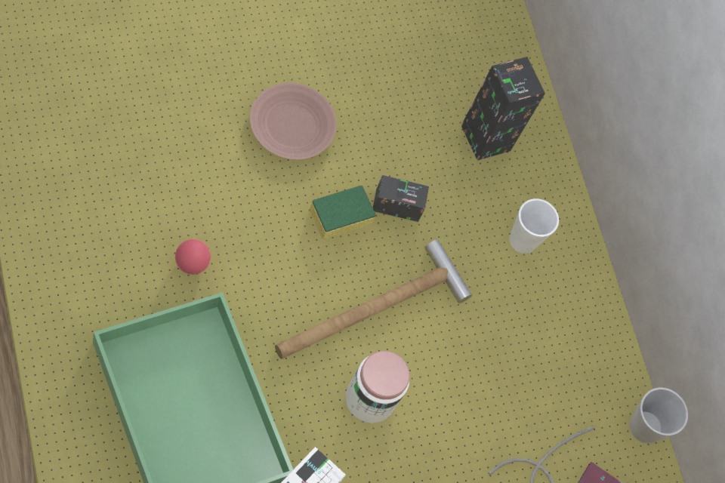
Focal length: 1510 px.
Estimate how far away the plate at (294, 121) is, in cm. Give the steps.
Actual size ≈ 14.6 cm
Opposite edges: (250, 121), (335, 121)
Apparent size = 335 - 250 = 85 px
Distance from the camera = focal length × actual size / apparent size = 1510 × 14.6 / 85 = 259.4 cm
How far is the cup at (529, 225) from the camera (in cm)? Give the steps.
Actual size ≈ 9.5 cm
Opposite edges: (511, 244), (551, 204)
Apparent size = √((551 - 511)² + (244 - 204)²) = 57 px
Distance from the camera = focal length × actual size / apparent size = 1510 × 9.5 / 57 = 251.7 cm
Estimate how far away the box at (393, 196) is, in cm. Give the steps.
Actual size ≈ 8.5 cm
Opposite edges: (375, 192), (425, 204)
Apparent size = √((425 - 375)² + (204 - 192)²) = 51 px
Distance from the camera = focal length × actual size / apparent size = 1510 × 8.5 / 51 = 251.7 cm
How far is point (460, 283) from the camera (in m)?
2.49
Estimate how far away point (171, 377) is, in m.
2.35
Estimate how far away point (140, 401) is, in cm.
232.4
